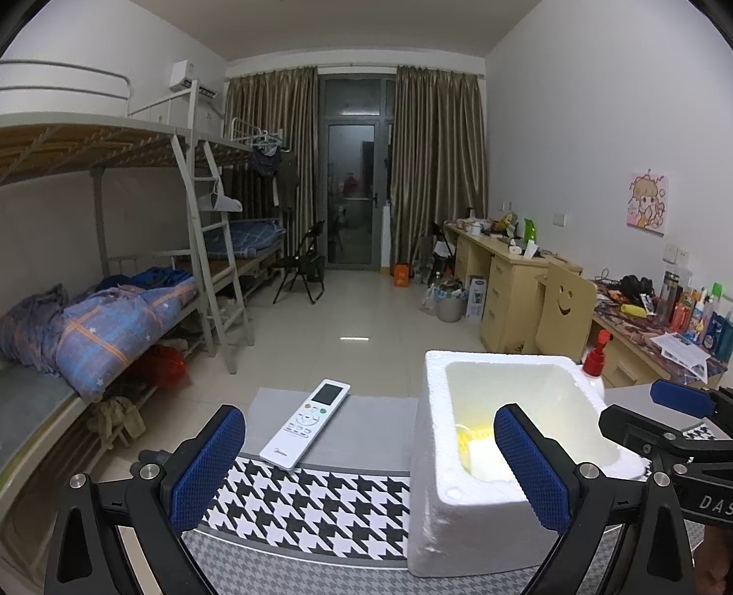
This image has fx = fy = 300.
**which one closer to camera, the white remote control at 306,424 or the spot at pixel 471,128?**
the white remote control at 306,424

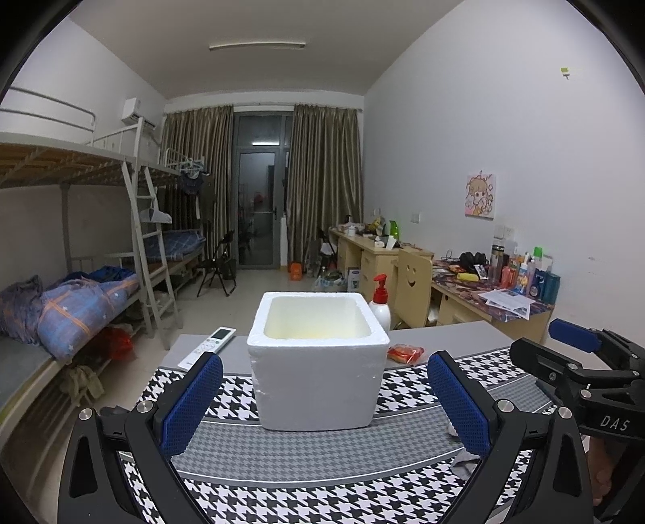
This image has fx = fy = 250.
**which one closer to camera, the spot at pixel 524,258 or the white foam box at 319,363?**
the white foam box at 319,363

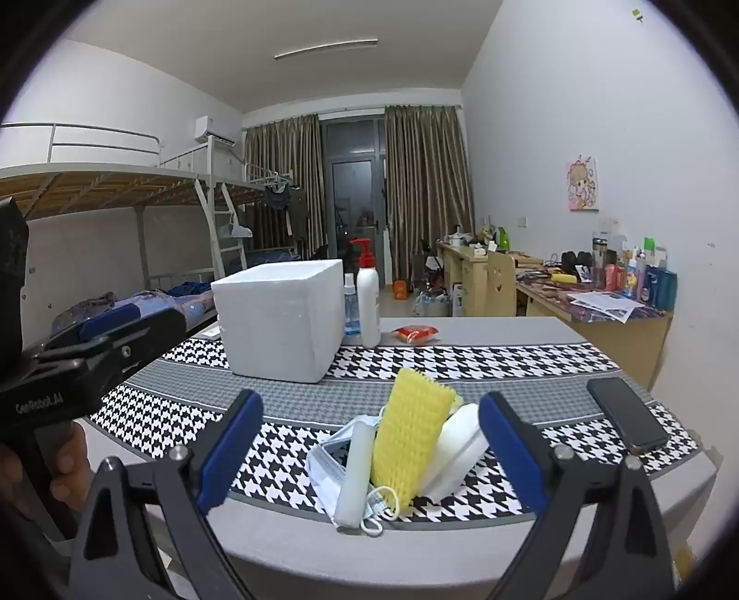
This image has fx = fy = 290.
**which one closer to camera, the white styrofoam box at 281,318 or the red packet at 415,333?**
the white styrofoam box

